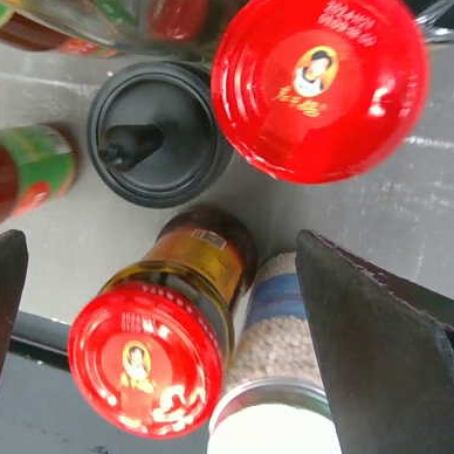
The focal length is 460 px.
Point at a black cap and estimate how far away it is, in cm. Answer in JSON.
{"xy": [155, 143], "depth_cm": 17.3}
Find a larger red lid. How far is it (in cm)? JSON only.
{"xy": [321, 75], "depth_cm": 14.1}
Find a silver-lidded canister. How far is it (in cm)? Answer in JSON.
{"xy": [277, 412], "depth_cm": 15.4}
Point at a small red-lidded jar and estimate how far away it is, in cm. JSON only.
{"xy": [146, 362], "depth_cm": 17.9}
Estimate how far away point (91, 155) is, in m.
0.199
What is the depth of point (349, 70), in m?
0.138
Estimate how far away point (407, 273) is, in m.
0.275
